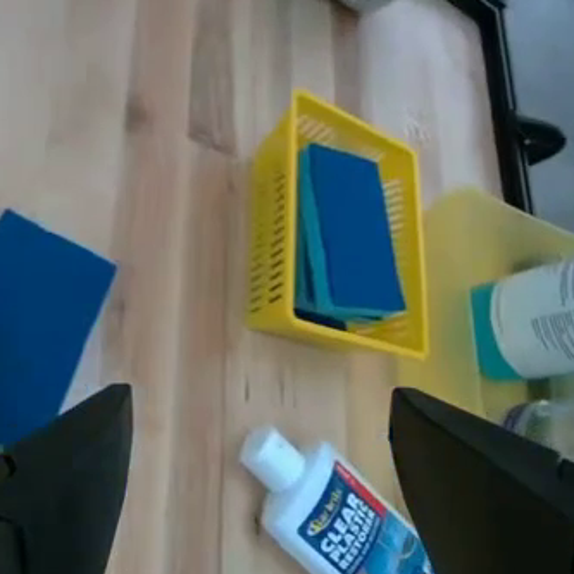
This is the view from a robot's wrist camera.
A scan reads the image's pixels row by row starting from the top. Which does it reach first, the small white bottle at (338, 528) or the blue sponge at (40, 278)? -> The blue sponge
If the gripper moved left, as seen from its wrist camera, would that carry it toward the blue sponge at (40, 278)? -> Yes
If the arm must grab whichever item is horizontally nearer the right edge of the image, which does it take, the small white bottle at (338, 528) or the blue sponge at (40, 278)? -> The small white bottle
To come at the small white bottle at (338, 528) from its side facing away from the gripper, should you approach it from its left or right, in the camera's view? -> Right
